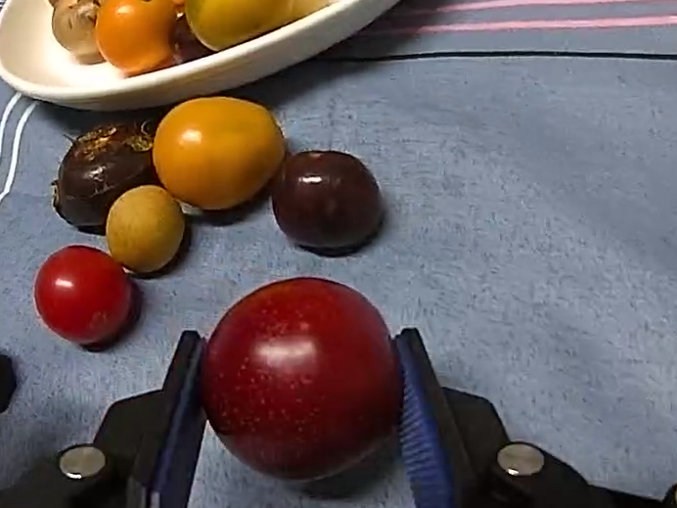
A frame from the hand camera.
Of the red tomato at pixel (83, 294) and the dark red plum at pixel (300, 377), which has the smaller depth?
dark red plum
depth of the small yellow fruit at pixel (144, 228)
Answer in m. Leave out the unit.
0.180
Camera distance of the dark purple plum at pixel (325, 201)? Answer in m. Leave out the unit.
0.167
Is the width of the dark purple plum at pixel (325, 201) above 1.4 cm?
Yes
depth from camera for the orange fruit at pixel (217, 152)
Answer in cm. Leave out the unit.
18.1
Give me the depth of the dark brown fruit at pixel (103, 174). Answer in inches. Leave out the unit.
7.8
